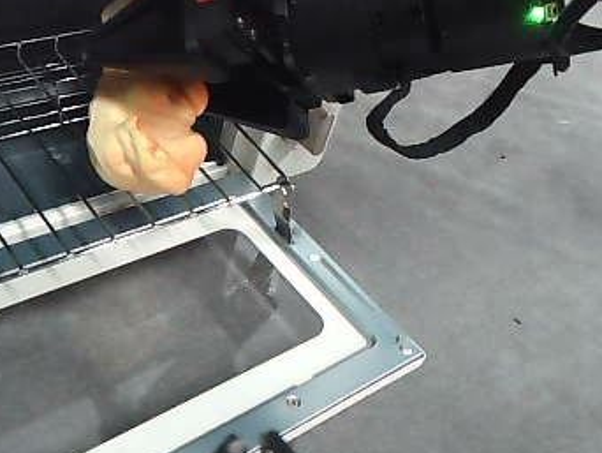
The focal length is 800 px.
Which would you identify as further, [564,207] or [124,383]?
[564,207]

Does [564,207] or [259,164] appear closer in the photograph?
[259,164]

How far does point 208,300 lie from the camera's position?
0.47 m

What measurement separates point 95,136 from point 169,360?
134 mm

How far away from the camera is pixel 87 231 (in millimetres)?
440

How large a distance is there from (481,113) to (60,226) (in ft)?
0.74

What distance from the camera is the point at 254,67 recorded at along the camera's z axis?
0.35 meters

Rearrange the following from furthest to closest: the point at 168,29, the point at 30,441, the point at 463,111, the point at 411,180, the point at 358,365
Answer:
1. the point at 463,111
2. the point at 411,180
3. the point at 358,365
4. the point at 30,441
5. the point at 168,29

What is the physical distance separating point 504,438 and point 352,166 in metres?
0.23

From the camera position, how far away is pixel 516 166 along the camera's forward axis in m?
0.66

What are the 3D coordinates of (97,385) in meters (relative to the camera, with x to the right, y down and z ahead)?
(-0.104, 0.081, 0.402)

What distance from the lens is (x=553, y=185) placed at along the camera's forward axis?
0.66 meters

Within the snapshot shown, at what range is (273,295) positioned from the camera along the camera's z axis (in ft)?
1.59

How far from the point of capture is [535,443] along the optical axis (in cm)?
45.8

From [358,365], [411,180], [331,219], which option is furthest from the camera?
[411,180]

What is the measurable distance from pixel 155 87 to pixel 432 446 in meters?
0.24

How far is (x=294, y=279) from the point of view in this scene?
0.46 m

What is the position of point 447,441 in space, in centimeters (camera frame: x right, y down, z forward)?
(8.1, 11.9, 44.2)

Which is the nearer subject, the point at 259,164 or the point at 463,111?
the point at 259,164

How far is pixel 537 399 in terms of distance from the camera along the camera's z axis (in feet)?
1.58

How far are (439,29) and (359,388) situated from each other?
175 mm

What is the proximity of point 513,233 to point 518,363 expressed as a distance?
0.12 metres

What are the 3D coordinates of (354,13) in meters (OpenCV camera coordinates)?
(0.021, -0.085, 0.328)
